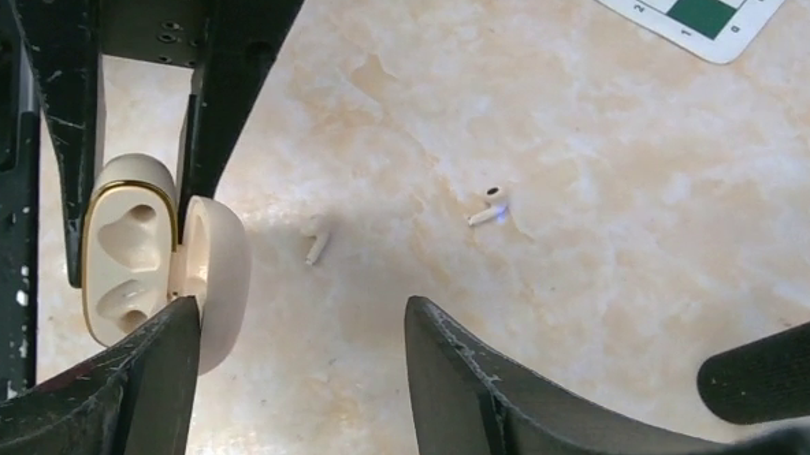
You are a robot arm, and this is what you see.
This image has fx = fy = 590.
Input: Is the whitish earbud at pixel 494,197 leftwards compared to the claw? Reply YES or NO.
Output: NO
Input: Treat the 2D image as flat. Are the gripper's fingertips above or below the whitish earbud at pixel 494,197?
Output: below
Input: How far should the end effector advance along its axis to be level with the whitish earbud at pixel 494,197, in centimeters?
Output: 17.0
